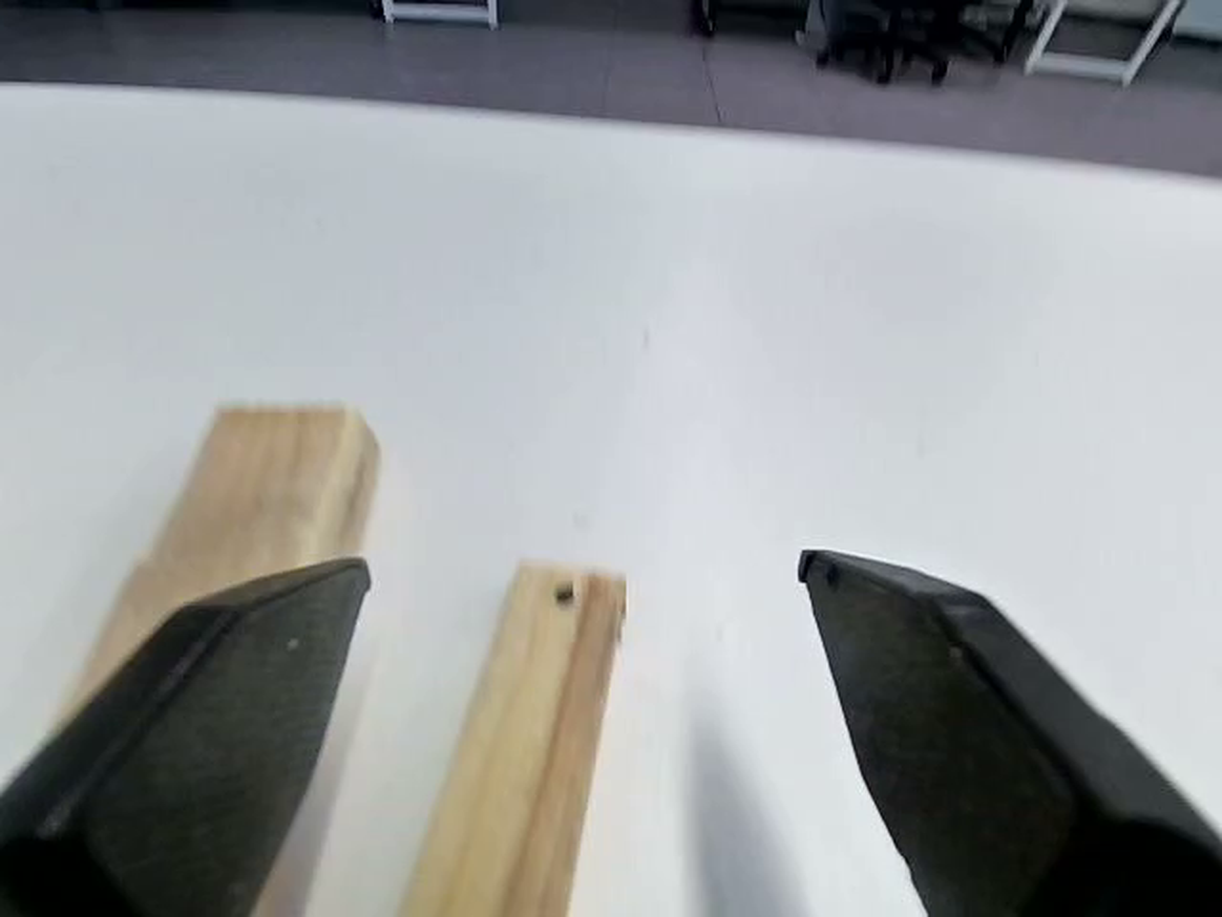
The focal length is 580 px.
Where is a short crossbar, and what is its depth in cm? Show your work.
Position in the image: (514, 746)
Endpoints: (461, 736), (594, 762)
Apparent size = sqrt((594 - 461)^2 + (762 - 736)^2) = 136 px
Actual size: about 2.6 cm
Depth = focal length * actual size / apparent size = 580 * 2.6 / 136 = 11.1 cm
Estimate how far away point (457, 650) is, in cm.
14.1
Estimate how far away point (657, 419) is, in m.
0.19
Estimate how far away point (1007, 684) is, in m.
0.06
